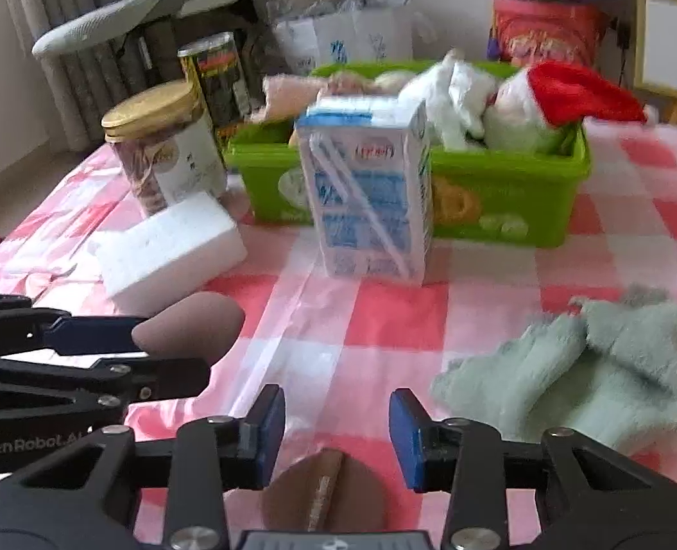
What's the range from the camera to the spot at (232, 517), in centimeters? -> around 18.5 centimeters
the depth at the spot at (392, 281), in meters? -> around 0.289 meters
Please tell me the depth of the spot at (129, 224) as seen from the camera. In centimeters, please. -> around 41.2 centimeters
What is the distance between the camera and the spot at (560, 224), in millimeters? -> around 280 millimeters
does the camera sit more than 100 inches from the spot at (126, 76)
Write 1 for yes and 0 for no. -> 0
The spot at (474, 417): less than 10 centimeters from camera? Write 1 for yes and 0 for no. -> 0
